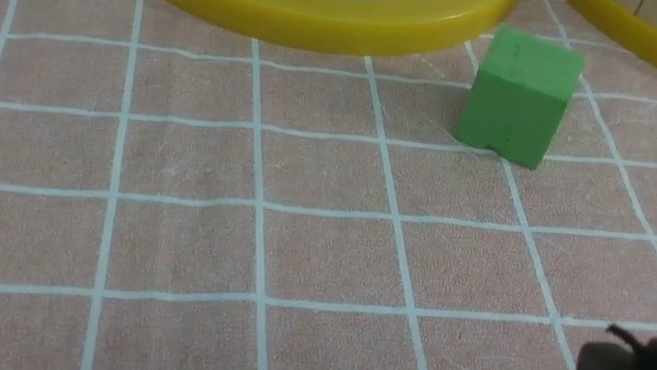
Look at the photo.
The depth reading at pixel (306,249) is 10.8 inches.
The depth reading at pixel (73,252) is 10.0 inches.
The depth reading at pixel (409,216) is 11.6 inches.
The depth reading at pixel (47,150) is 11.1 inches.
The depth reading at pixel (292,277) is 10.4 inches.
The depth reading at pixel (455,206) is 11.9 inches.
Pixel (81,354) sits 9.1 inches from the camera.
